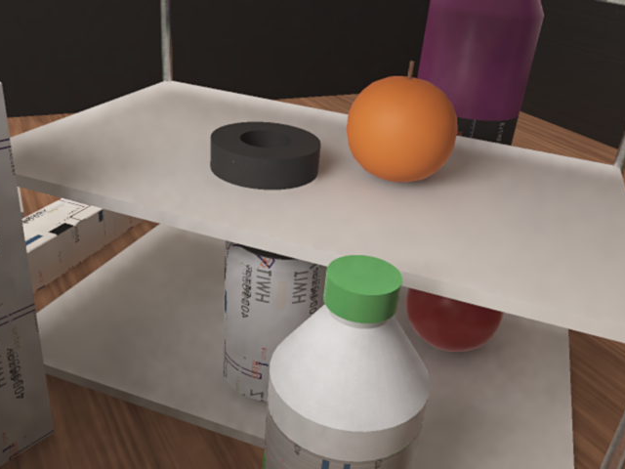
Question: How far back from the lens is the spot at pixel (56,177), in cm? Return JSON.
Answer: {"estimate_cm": 33.9}

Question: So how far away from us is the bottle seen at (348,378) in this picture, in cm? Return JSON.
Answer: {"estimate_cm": 23.4}

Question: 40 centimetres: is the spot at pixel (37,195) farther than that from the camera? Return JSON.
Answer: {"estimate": true}

